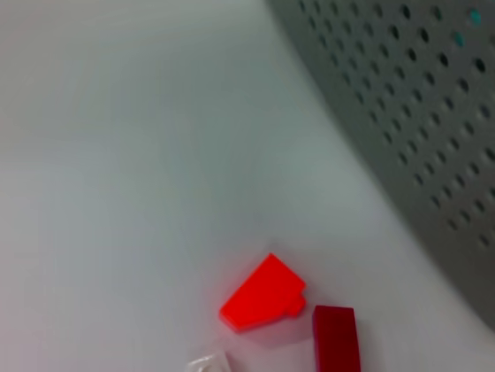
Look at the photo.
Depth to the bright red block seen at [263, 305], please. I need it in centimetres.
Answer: The camera is 21.9 centimetres from the bright red block seen at [263, 305].
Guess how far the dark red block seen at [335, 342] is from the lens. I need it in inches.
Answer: 8.3 inches, roughly.
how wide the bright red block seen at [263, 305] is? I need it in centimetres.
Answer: My estimate is 2.1 centimetres.
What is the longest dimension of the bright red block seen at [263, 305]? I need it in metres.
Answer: I'd say 0.033 metres.
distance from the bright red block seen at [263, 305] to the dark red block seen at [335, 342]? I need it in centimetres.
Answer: It's about 3.1 centimetres.
